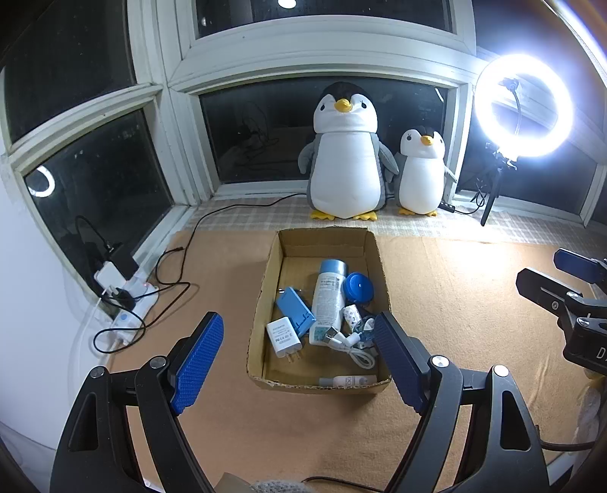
Could you estimate how far the spot at pixel (x=288, y=420) is from the camera?
A) 0.508 m B) 1.102 m C) 0.234 m
C
What depth would a depth sensor at the camera report for the spot at pixel (x=322, y=338)?
A) 0.286 m B) 0.182 m
A
What's farther from the viewpoint: the spot at pixel (x=430, y=281) or the spot at pixel (x=341, y=283)?
A) the spot at pixel (x=430, y=281) B) the spot at pixel (x=341, y=283)
A
What's the depth to the spot at pixel (x=309, y=201)?
A) 0.531 m B) 0.975 m
A
nearer the camera? the spot at pixel (x=483, y=160) or the spot at pixel (x=356, y=311)
A) the spot at pixel (x=483, y=160) B) the spot at pixel (x=356, y=311)
B
Estimate, in the real 3D scene, the distance from the spot at pixel (x=309, y=201) to the spot at pixel (x=288, y=420).
A) 0.906 m B) 0.441 m C) 1.859 m
B
how far the spot at pixel (x=483, y=160) from the spot at pixel (x=356, y=311)
A) 0.535 m B) 0.328 m C) 0.872 m
A
